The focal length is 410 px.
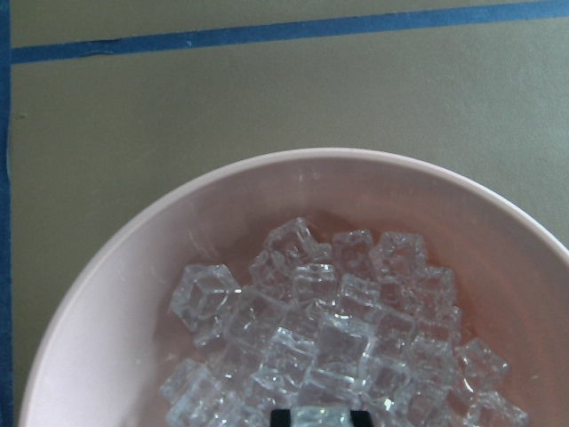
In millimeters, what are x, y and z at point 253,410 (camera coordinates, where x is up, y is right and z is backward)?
(-86, -14, -178)

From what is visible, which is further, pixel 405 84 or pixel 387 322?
pixel 405 84

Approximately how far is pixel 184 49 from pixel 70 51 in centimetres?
7.0

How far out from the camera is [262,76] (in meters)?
0.24

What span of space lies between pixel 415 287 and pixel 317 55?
0.14m

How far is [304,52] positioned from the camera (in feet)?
0.79

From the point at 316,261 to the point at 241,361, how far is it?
57 mm

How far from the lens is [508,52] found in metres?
0.24

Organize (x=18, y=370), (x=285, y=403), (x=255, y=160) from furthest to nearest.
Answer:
(x=18, y=370) > (x=285, y=403) > (x=255, y=160)

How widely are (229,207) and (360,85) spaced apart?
127 millimetres

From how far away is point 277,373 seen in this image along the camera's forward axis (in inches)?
7.10

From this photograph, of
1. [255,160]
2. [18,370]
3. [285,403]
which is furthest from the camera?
[18,370]

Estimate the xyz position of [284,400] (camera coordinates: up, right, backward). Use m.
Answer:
(-0.081, -0.001, -0.176)

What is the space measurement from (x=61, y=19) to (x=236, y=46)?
0.11 metres

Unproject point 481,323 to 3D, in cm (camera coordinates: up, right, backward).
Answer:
(-5.1, 8.9, -18.7)

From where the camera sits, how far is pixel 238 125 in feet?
0.79

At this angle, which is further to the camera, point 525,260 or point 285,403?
point 285,403

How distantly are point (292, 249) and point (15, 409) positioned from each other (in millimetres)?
188

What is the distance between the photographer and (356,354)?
0.18 metres

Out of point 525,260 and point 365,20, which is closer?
point 525,260

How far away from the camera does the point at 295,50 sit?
9.53 inches

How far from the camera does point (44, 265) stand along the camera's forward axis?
0.24 metres

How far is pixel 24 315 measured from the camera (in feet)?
0.78
